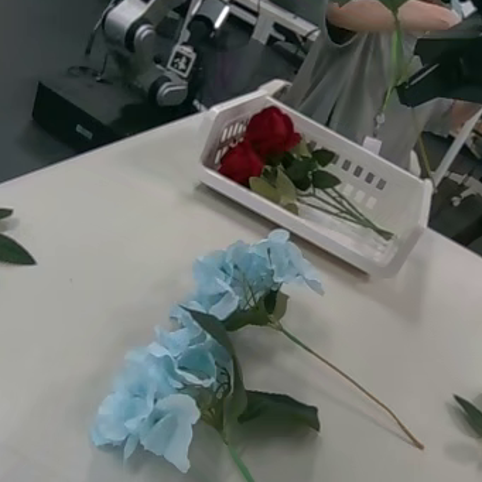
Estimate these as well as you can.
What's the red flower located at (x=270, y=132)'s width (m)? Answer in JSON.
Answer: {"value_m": 0.077}
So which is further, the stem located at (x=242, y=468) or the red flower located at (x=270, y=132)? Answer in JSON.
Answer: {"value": "red flower"}
